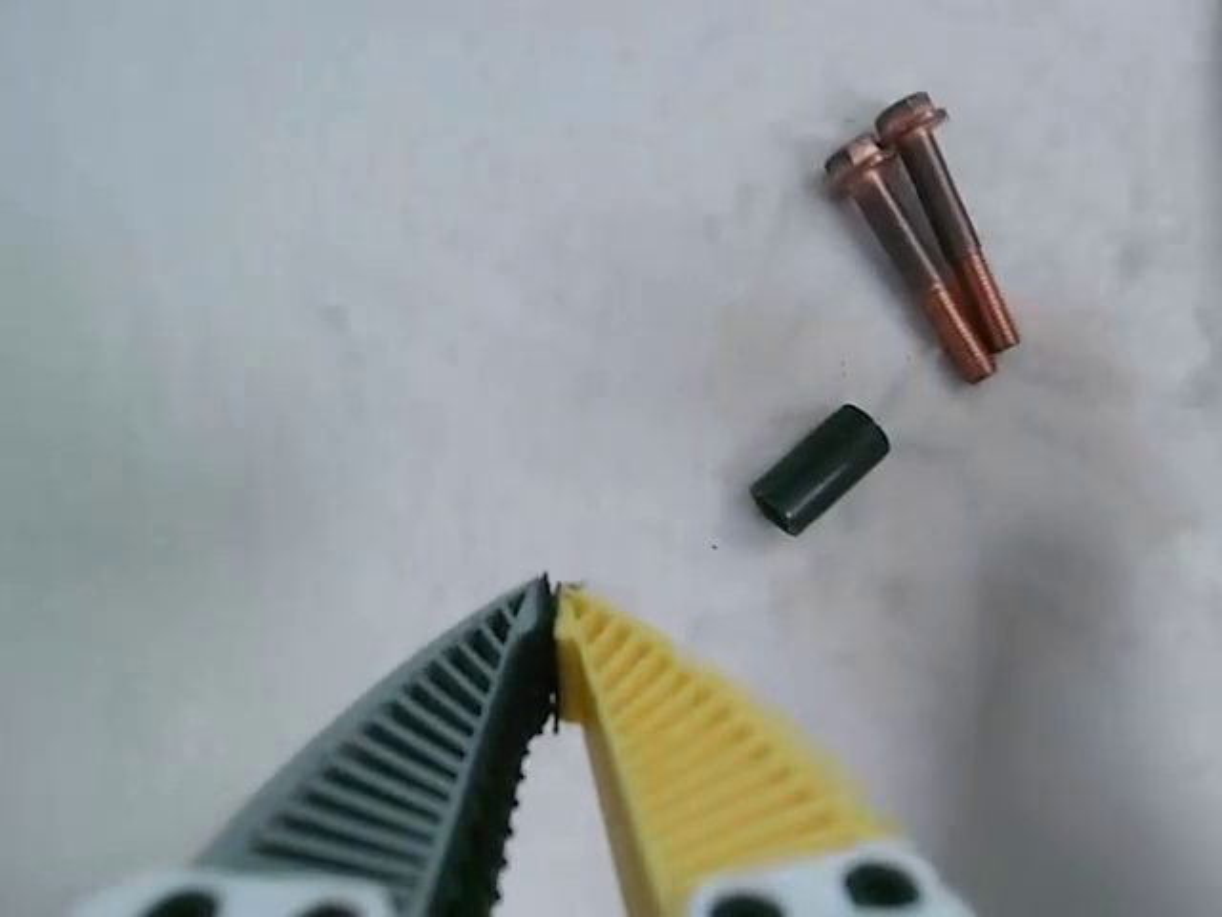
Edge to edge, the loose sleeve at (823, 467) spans 1.7 cm.
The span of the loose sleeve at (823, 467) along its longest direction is 3.7 cm.
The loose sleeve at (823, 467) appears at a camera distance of 22.2 cm.
